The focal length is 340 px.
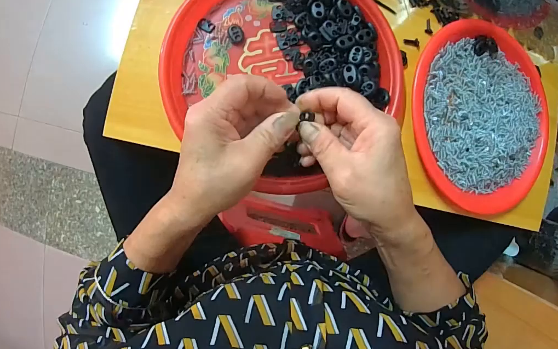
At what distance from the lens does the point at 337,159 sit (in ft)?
0.76

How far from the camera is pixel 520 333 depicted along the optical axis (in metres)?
0.52

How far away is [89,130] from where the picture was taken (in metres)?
0.37

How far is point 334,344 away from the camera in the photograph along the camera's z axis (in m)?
0.22

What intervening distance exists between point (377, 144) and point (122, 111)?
0.847 ft

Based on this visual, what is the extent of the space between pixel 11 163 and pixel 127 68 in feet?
2.69

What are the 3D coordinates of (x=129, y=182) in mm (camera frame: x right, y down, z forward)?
(-182, 10, 383)

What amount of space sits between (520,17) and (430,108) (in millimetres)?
223

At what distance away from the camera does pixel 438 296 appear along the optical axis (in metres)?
0.28

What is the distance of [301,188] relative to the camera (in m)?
0.32

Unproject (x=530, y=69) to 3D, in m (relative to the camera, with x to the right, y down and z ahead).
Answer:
(0.343, -0.140, 0.347)

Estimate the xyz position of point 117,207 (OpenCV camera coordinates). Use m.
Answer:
(-0.204, 0.043, 0.391)

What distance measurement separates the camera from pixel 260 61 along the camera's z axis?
1.083 feet

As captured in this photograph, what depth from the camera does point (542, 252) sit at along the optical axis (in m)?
0.79

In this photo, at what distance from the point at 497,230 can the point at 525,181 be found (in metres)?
0.09

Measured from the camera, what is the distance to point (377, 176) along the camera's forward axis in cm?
21.7

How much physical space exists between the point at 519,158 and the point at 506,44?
14.7 cm

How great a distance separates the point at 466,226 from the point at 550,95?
0.24 m
